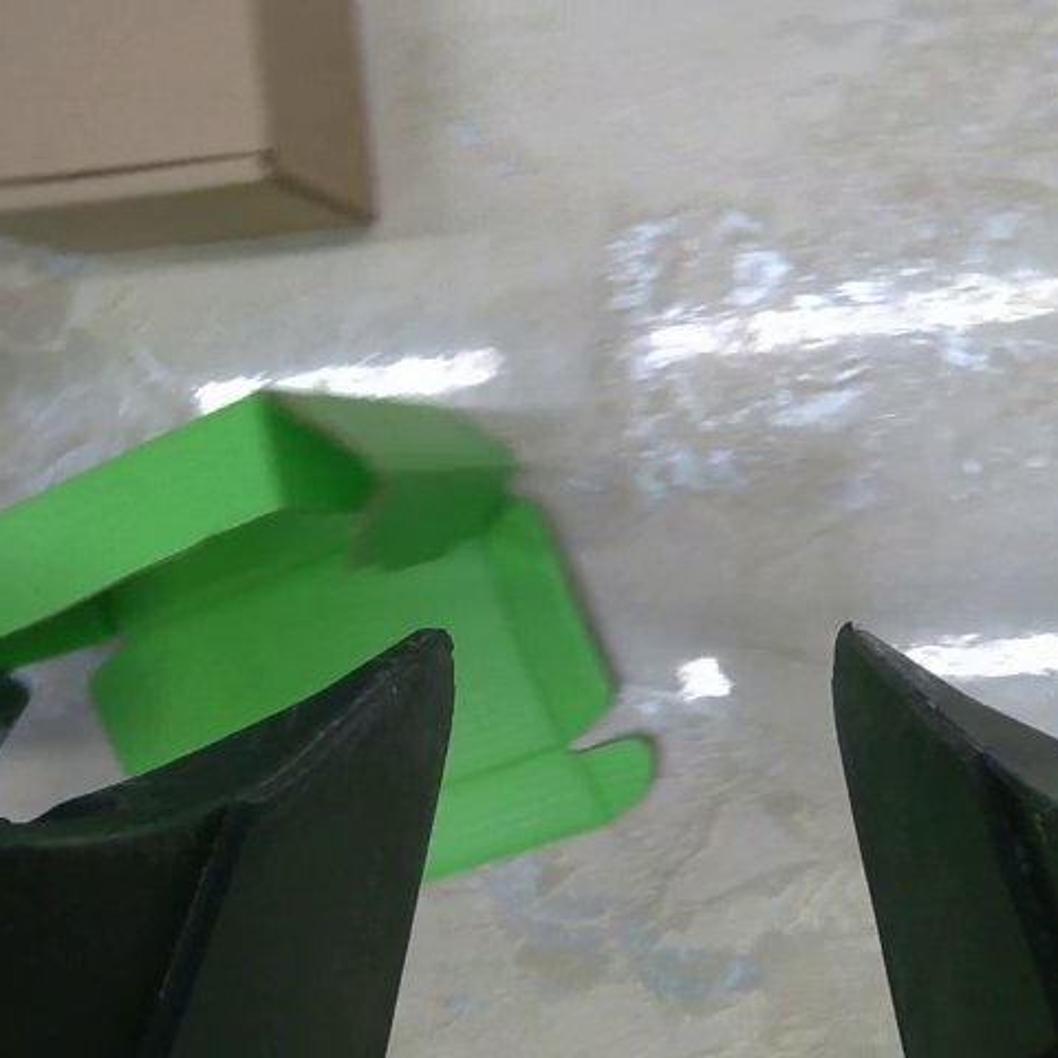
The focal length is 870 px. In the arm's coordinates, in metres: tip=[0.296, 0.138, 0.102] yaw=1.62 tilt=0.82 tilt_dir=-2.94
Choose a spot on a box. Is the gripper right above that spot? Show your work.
Box: at (89, 122)
Spot straight below the gripper: (698, 584)
Gap right in the image ≈ -0.129 m
Gap up in the image ≈ 0.108 m
Image right, in the arm's axes = (cos(yaw), sin(yaw)) = (cos(1.62), sin(1.62)) = (-0.049, 0.999)
Image up, in the arm's axes = (-sin(yaw), cos(yaw)) = (-0.999, -0.049)
Move = gap right × image right + gap up × image up = -0.129 × (-0.049, 0.999) + 0.108 × (-0.999, -0.049) = (-0.102, -0.134) m
Goal = tip + move = (0.296, 0.138) + (-0.102, -0.134) = (0.194, 0.004) m
Length of the move = √((-0.102)² + (-0.134)²) = 0.168 m
Lined up (within 0.02 m)? 0.168 ≥ 0.02, so no
